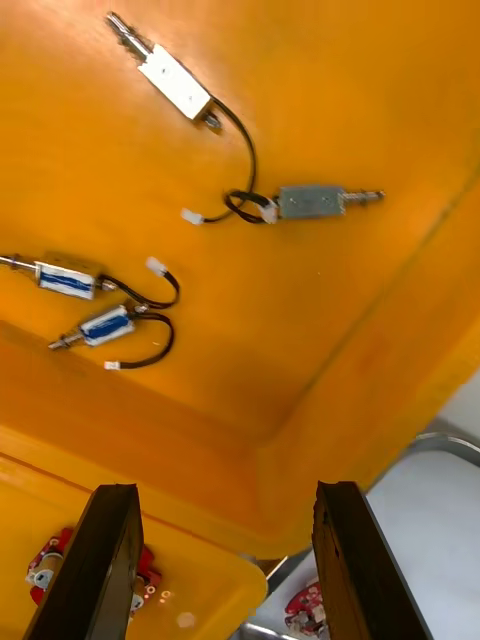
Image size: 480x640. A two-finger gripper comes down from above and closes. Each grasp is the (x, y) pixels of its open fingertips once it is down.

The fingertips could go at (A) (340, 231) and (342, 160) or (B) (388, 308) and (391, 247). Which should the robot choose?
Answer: A

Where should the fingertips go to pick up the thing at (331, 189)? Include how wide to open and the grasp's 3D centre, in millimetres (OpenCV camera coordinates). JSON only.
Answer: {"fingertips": [[326, 235], [332, 159]], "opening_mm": 36, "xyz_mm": [49, -55, 192]}

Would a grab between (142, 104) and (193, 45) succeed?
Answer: Yes

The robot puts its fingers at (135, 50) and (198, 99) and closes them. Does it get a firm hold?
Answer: No

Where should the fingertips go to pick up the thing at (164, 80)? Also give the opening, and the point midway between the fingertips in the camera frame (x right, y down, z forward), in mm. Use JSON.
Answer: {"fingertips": [[154, 119], [206, 55]], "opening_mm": 36, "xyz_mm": [-23, -100, 175]}

